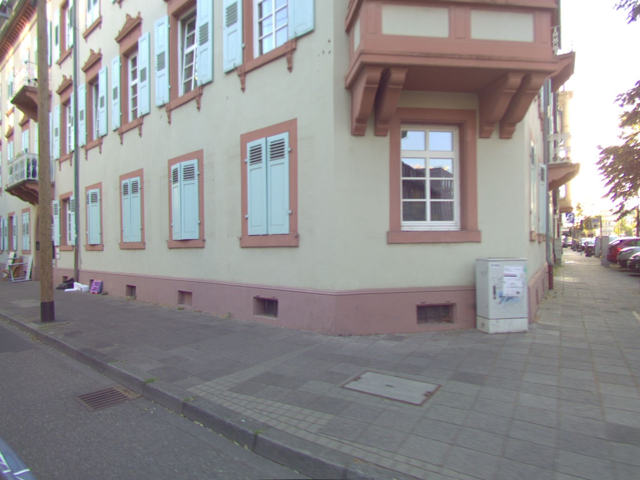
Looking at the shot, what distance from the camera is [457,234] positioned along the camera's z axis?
6.03 m

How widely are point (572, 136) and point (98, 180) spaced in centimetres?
1460

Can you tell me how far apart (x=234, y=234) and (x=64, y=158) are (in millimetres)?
10108

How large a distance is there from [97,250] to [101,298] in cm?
162

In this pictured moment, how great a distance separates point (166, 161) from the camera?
351 inches

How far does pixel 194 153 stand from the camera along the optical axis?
820 cm

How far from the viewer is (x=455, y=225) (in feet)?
20.6

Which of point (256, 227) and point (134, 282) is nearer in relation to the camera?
point (256, 227)

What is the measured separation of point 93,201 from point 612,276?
18.6 meters

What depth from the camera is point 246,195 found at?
712cm

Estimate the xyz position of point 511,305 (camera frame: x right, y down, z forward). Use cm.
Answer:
(264, 88, 563)

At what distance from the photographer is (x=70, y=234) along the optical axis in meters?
13.8

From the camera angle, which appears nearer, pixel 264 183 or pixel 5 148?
pixel 264 183

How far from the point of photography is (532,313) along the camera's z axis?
5.63m

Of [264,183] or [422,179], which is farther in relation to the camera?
[264,183]

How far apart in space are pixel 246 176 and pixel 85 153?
8.05 m

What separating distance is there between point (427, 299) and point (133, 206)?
774 cm

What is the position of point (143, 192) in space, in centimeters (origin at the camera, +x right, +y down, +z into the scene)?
(-435, -113, 967)

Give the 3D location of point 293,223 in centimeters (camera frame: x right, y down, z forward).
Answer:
(-43, -26, 632)

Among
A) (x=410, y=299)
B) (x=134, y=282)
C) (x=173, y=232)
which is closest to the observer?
(x=410, y=299)

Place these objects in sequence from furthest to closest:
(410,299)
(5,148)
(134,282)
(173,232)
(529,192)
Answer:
(5,148) → (134,282) → (173,232) → (529,192) → (410,299)

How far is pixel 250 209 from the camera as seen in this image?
23.0 ft

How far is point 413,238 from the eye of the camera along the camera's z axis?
590 centimetres
